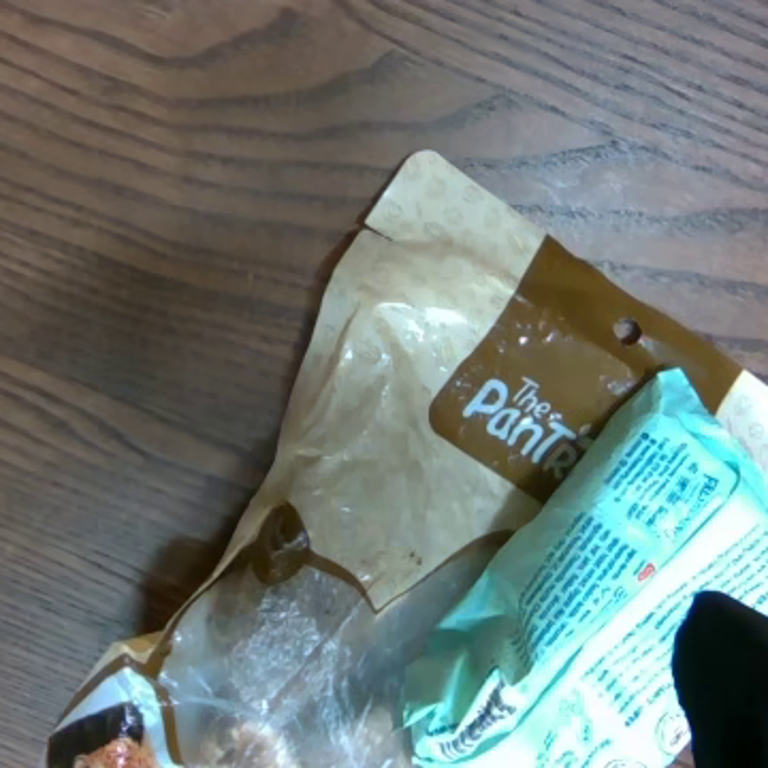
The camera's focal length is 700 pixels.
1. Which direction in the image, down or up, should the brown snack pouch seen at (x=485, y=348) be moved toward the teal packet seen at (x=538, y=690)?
Down
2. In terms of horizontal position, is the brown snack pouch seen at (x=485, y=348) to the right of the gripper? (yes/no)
Yes
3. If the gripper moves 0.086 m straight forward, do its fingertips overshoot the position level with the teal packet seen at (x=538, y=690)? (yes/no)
Yes
